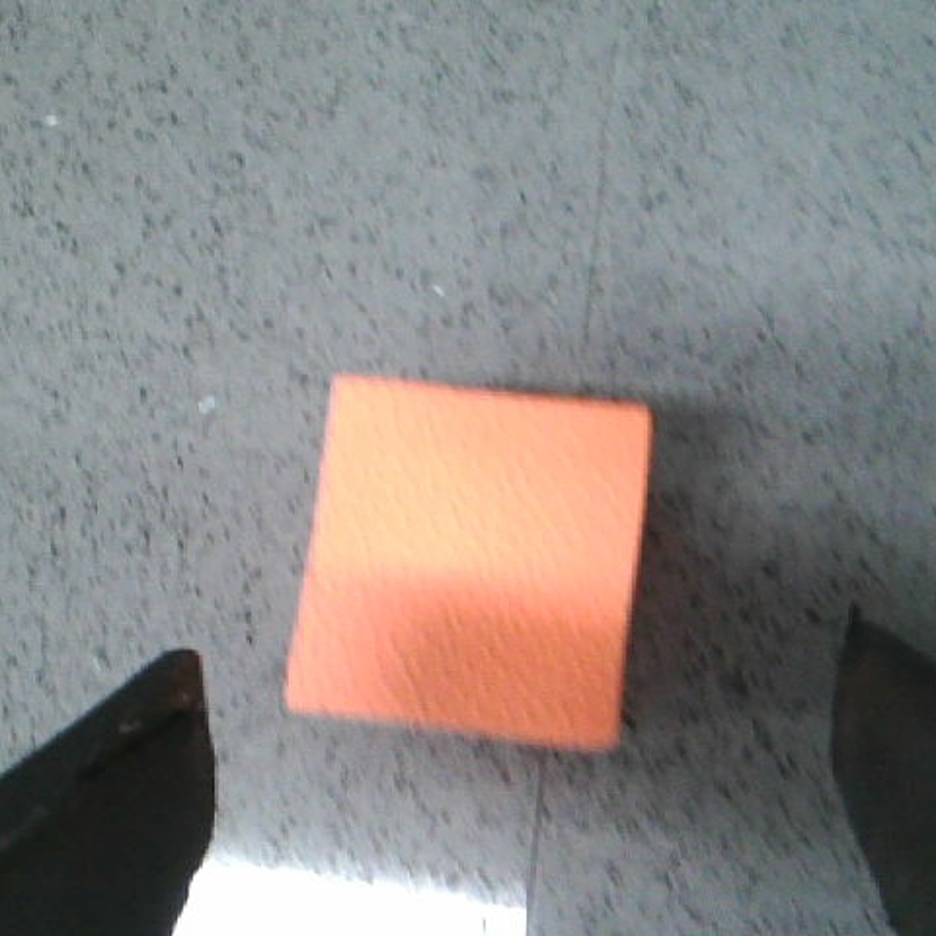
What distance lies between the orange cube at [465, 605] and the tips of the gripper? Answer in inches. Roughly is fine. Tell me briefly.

approx 2 inches

